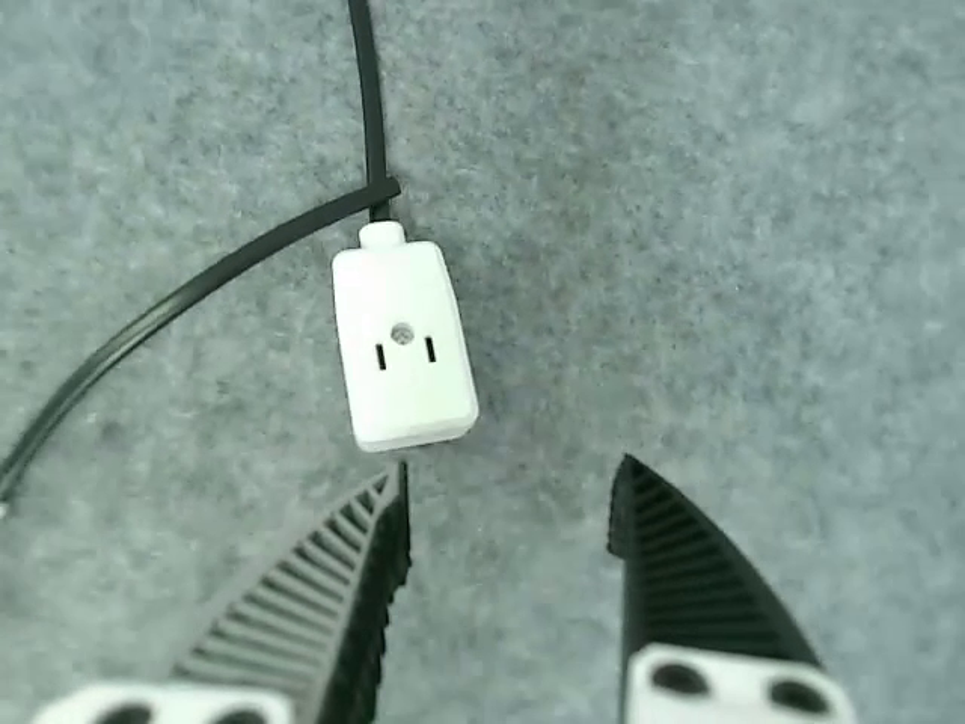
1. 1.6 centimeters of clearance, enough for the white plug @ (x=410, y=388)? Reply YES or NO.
NO.
